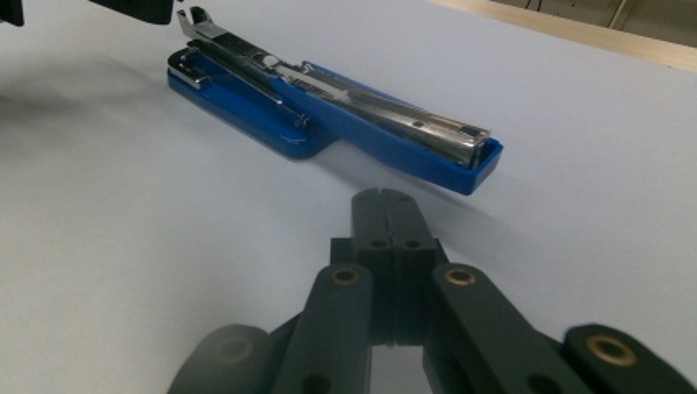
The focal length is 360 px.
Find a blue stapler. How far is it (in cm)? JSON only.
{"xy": [296, 105], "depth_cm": 17.7}
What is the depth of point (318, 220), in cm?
15.6
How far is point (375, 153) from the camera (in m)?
0.154
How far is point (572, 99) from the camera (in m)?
0.215
